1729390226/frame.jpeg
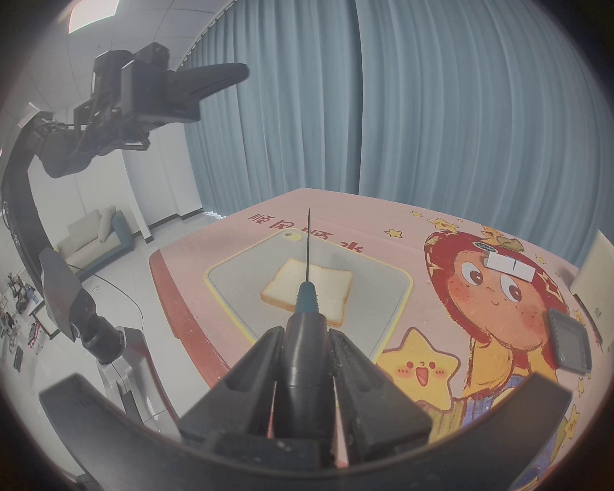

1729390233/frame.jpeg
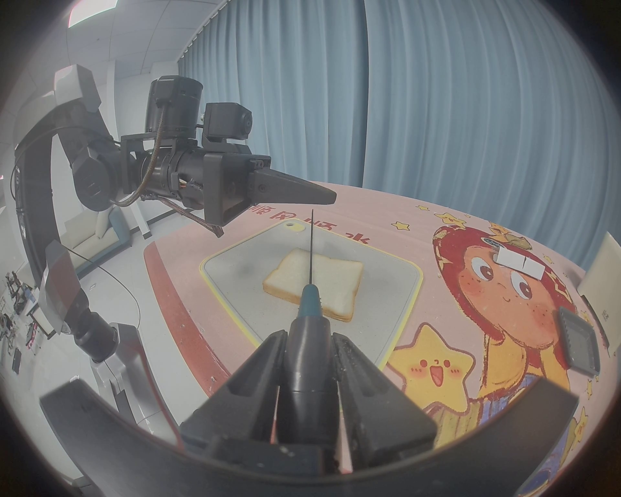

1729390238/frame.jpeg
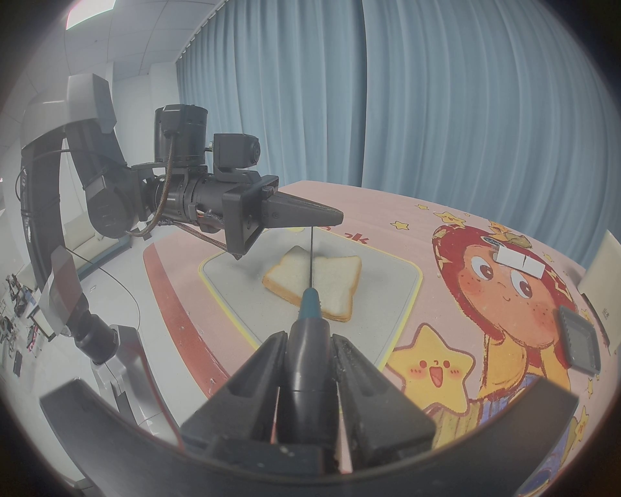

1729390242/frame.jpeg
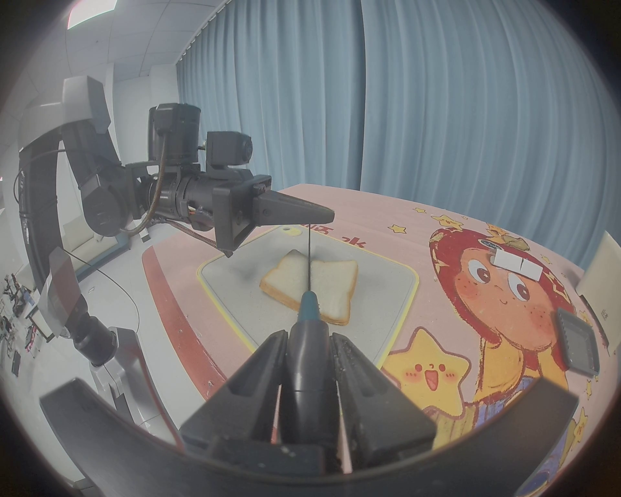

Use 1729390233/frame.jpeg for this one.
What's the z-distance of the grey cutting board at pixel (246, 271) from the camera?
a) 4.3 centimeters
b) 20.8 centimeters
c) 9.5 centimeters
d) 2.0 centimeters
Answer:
b) 20.8 centimeters
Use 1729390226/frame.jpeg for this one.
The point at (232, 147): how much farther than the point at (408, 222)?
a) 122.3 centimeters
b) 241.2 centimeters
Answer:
a) 122.3 centimeters
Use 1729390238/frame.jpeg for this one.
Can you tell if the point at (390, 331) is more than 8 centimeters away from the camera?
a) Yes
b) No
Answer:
a) Yes
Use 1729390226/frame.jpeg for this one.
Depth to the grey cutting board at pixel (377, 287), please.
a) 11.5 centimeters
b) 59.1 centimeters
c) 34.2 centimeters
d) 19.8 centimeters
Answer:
d) 19.8 centimeters
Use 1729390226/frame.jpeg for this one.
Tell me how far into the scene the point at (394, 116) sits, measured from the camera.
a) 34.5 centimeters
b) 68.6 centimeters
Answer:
b) 68.6 centimeters
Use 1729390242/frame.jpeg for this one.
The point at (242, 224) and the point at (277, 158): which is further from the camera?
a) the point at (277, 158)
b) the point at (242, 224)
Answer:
a) the point at (277, 158)
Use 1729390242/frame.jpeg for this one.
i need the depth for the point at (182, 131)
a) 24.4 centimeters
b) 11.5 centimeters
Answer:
b) 11.5 centimeters
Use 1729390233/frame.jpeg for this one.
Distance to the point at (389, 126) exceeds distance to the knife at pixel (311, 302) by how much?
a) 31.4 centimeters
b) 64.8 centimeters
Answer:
b) 64.8 centimeters
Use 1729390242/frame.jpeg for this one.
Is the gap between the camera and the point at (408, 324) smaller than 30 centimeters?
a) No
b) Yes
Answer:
b) Yes
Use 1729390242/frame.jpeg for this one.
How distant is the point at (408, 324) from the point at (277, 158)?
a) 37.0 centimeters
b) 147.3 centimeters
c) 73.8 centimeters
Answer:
b) 147.3 centimeters
